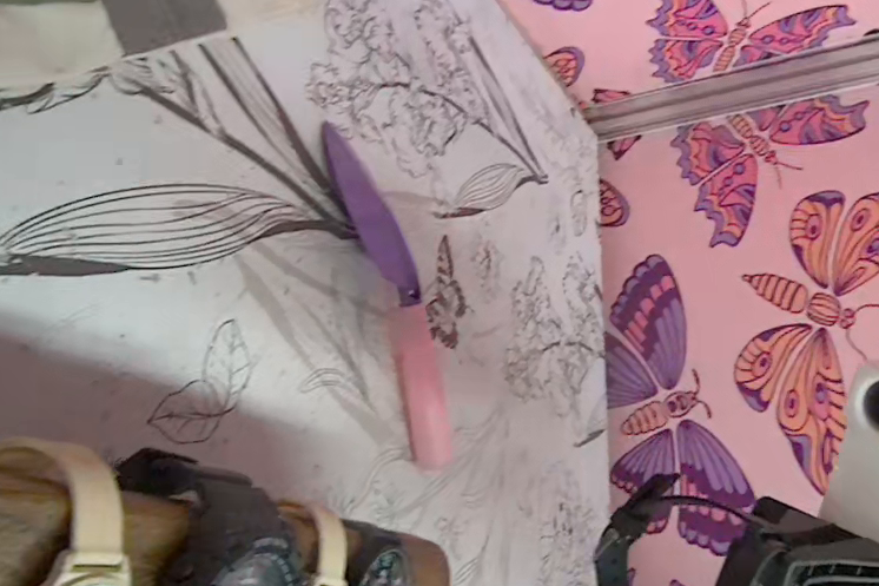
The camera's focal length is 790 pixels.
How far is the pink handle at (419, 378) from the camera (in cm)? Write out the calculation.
Physical span ≈ 10.0 cm
Opposite edges: (406, 306), (437, 469)
Span in the image = √((437 − 406)² + (469 − 306)²) = 166 px
Depth = focal length × physical span / span in the image = 790 × 10.0 / 166 = 47.6 cm
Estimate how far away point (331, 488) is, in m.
0.438
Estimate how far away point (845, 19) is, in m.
0.853
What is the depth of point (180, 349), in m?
0.356
